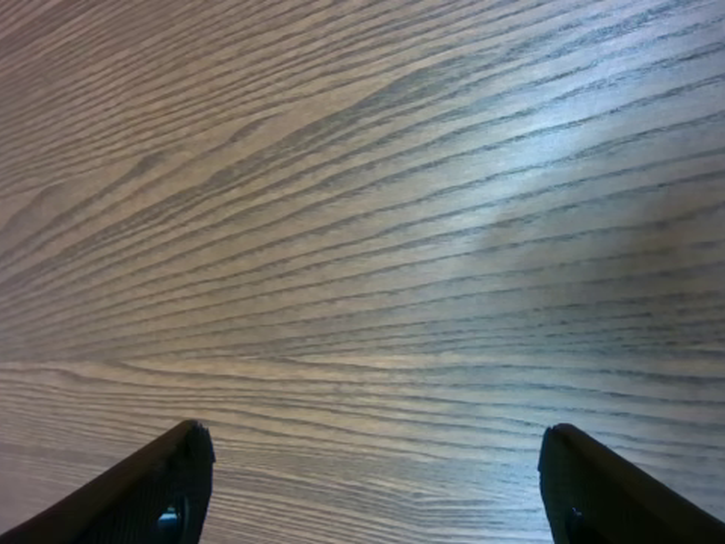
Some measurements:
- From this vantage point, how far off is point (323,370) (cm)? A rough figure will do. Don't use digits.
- Twenty-five centimetres
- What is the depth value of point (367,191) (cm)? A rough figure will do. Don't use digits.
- Twenty-two centimetres
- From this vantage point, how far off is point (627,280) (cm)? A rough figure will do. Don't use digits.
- Eighteen centimetres
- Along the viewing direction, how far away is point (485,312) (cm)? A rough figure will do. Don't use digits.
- Twenty centimetres
